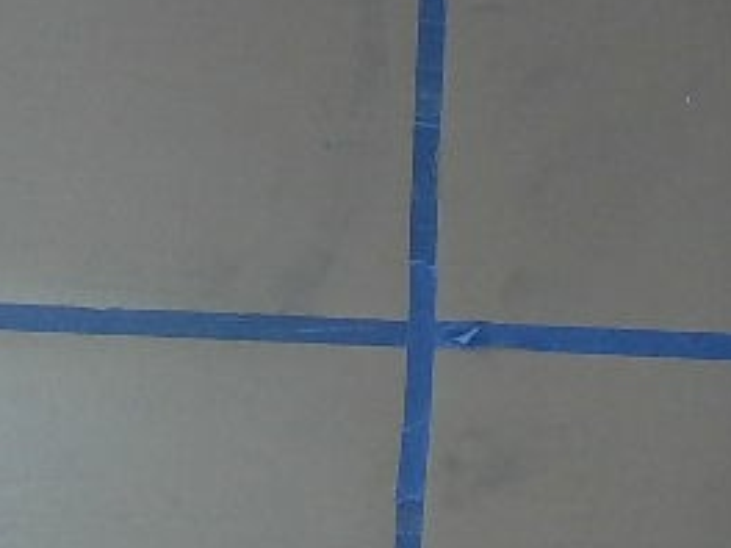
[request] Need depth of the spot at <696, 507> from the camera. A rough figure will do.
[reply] 47 cm.
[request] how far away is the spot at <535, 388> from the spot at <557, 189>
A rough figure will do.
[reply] 7 cm.
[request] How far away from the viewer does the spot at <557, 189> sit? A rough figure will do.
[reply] 47 cm.
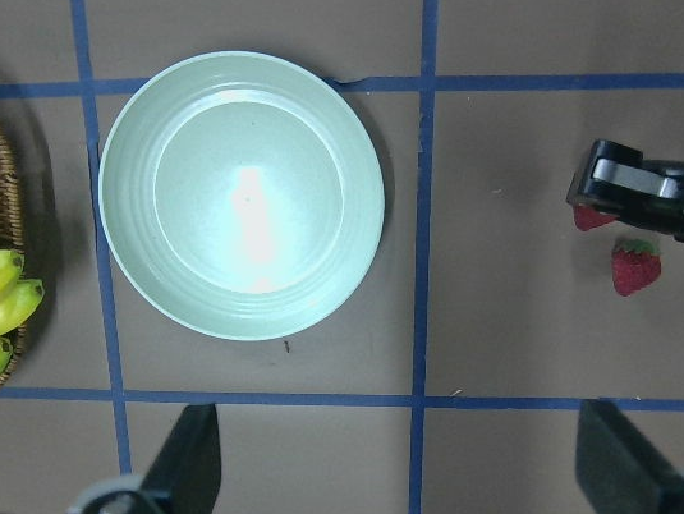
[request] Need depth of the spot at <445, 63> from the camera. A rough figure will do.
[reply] 40 cm.
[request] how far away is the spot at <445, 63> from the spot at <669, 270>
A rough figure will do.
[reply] 22 cm.
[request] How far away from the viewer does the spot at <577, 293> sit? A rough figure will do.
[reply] 43 cm.
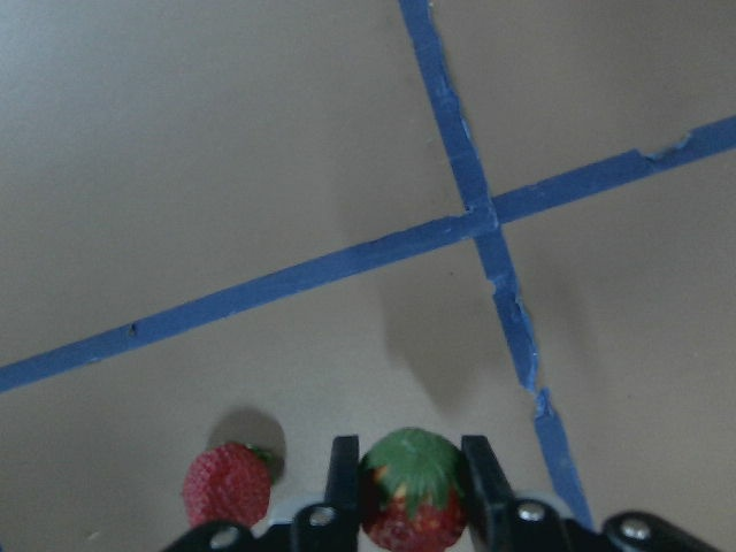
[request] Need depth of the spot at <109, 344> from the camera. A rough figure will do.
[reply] 21 cm.
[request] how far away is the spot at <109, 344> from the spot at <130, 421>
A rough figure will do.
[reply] 3 cm.
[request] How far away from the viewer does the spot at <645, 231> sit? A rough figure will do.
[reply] 18 cm.
